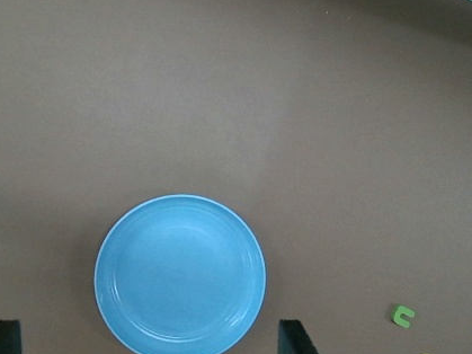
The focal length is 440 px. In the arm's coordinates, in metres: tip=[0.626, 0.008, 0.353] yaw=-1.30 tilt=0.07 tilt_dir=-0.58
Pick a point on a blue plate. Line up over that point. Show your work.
Blue plate: at (180, 263)
Where the gripper would land: (154, 205)
Offset right in the picture ≈ 0.029 m
Offset up in the picture ≈ -0.071 m
Picture right, in the arm's axes = (cos(yaw), sin(yaw)) = (cos(-1.30), sin(-1.30)) = (0.267, -0.964)
Picture up, in the arm's axes = (-sin(yaw), cos(yaw)) = (0.964, 0.267)
Move = offset right × picture right + offset up × picture up = 0.029 × (0.267, -0.964) + (-0.071) × (0.964, 0.267) = (-0.061, -0.047) m
Target = tip + move = (0.626, 0.008) + (-0.061, -0.047) = (0.565, -0.039) m
Distance to move = √((-0.061)² + (-0.047)²) = 0.077 m
Lined up to begin with (within 0.02 m)? 0.077 ≥ 0.02, so no
